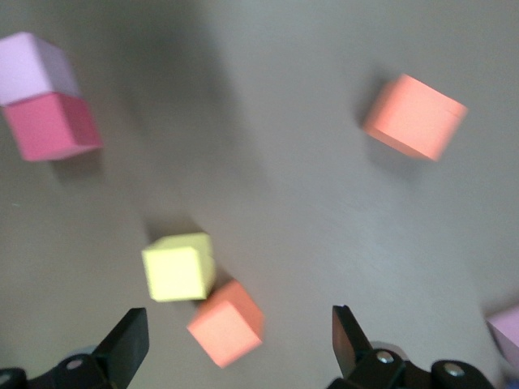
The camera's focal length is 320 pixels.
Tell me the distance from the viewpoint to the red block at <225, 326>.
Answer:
14.1 inches or so.
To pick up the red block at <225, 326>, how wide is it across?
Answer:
It measures about 3.1 inches.
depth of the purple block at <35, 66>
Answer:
Estimated at 13.0 inches.
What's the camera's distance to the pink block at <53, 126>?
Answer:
It's 13.3 inches away.
